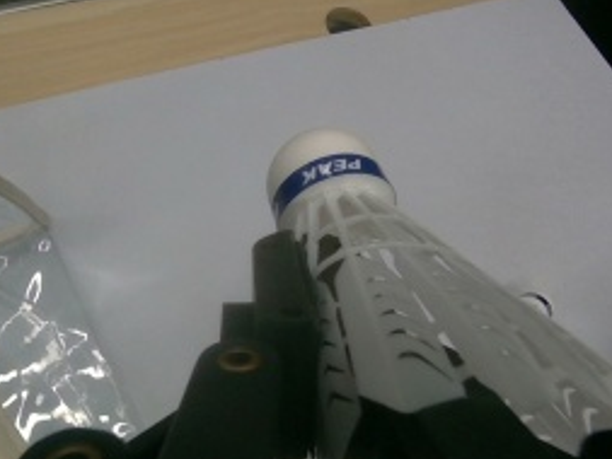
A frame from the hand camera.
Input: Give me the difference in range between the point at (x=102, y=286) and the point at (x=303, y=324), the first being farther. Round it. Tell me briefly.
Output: About 24 cm further away.
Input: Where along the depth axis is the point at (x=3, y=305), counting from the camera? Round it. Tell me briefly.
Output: 30 cm from the camera.
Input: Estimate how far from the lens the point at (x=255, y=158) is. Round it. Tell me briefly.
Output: 40 cm or so.
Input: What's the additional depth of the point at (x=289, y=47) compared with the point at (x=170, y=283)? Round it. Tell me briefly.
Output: Something like 12 cm.
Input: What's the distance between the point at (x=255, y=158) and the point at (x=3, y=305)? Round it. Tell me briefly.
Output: Around 20 cm, point to point.
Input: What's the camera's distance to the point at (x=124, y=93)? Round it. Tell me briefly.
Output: Maybe 38 cm.
